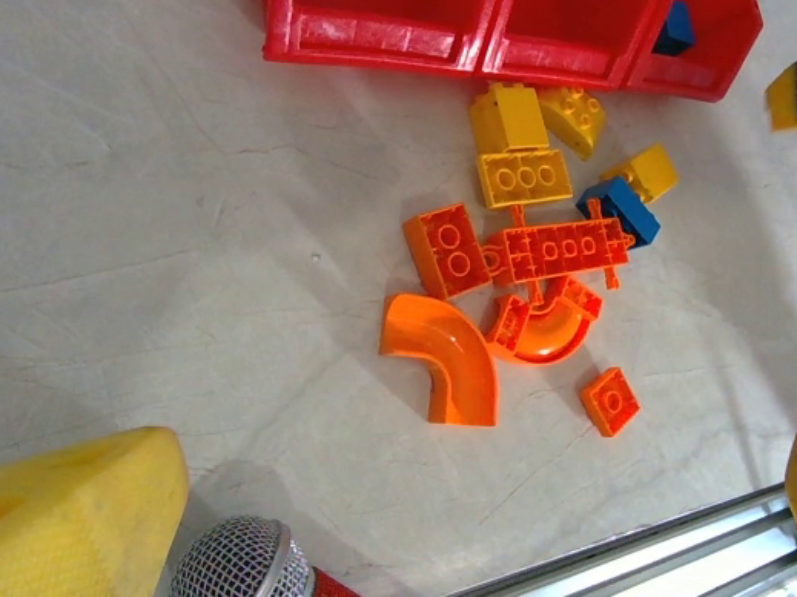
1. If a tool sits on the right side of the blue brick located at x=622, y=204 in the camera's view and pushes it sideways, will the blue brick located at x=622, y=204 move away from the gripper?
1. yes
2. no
2
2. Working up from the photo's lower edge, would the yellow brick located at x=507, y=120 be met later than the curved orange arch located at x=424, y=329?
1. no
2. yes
2
